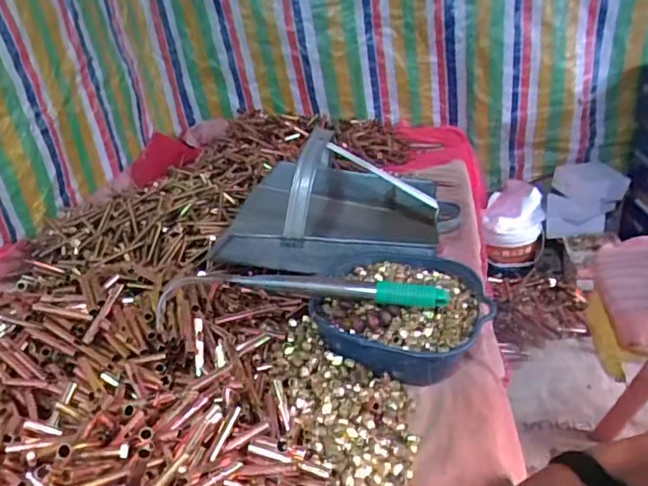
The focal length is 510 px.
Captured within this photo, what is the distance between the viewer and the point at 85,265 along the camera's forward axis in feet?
3.17

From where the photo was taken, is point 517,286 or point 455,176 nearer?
point 455,176

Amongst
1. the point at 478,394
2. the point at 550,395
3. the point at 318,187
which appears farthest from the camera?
the point at 550,395

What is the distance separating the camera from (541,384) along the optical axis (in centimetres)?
127.4

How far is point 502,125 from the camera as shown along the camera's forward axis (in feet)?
5.54

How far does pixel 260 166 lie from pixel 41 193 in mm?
528

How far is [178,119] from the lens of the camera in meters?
1.75

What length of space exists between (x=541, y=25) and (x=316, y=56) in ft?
2.41

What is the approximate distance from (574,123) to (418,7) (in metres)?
0.67

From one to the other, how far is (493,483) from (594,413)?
77.3 centimetres

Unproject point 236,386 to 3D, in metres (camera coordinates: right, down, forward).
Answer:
(-0.096, 0.157, 0.559)

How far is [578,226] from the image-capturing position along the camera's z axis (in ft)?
5.59

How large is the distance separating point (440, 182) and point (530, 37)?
30.16 inches

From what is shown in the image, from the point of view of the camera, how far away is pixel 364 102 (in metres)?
1.74

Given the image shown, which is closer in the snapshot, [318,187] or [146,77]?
[318,187]

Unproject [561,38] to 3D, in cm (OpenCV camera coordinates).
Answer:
(73.5, -63.2, 158.3)

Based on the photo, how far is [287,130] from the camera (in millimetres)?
1464

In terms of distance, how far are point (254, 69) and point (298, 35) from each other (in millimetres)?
175

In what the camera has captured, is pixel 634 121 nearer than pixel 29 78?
No

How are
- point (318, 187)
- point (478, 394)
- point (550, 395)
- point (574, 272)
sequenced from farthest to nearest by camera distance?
point (574, 272) > point (550, 395) > point (318, 187) > point (478, 394)

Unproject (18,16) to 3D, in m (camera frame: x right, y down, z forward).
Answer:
(-0.673, -0.498, 1.127)

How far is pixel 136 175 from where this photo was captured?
164.2 cm

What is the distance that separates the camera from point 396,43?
165.3 centimetres
